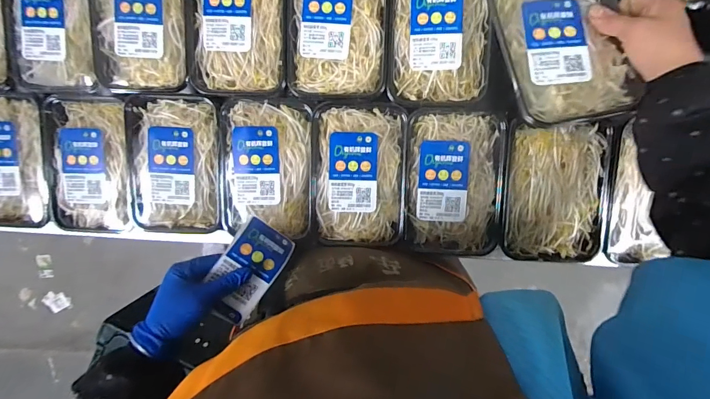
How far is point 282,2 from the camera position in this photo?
1.540 ft

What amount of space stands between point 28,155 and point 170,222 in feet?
0.752

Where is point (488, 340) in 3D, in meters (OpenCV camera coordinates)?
(0.087, 0.092, 0.244)

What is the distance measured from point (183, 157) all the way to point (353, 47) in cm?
26.9

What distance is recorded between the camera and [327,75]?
1.568ft

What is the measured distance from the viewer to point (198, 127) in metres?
0.501

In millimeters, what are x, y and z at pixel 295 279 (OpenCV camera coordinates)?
(-66, 89, 417)

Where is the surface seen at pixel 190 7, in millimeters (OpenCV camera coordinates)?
(-211, -247, 481)

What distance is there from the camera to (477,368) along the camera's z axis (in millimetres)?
225

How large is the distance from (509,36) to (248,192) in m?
0.368

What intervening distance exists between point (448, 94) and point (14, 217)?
0.659m

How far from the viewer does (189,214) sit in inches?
20.53

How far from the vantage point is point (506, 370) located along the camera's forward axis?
222mm

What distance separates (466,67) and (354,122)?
0.505ft

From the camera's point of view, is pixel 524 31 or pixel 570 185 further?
pixel 570 185

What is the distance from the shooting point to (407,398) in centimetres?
20.8

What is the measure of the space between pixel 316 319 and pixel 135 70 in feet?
1.417

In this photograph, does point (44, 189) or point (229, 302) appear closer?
point (229, 302)

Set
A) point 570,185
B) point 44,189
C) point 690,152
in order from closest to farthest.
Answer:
point 690,152, point 570,185, point 44,189

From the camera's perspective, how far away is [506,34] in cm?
41.6

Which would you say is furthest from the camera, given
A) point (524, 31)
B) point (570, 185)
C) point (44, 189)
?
point (44, 189)

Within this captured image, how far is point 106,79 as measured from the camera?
507 mm
